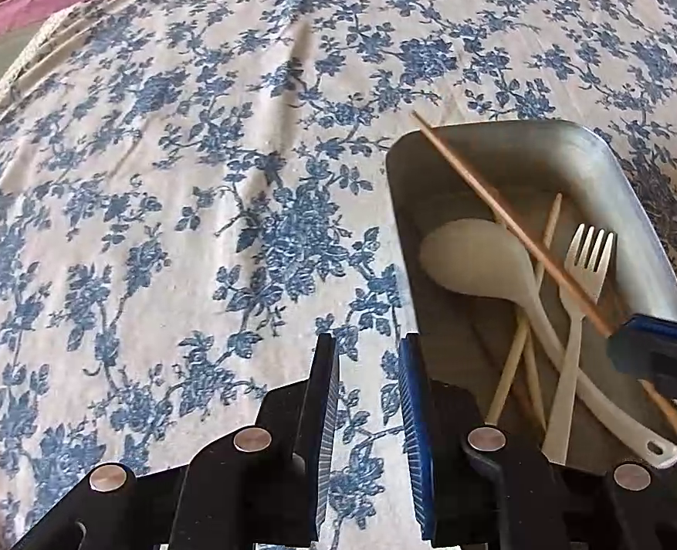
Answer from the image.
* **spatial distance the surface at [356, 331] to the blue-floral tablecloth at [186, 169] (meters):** 0.168
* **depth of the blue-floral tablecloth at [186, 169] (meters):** 0.310
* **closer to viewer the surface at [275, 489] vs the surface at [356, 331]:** surface at [275, 489]
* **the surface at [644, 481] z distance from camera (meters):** 0.062
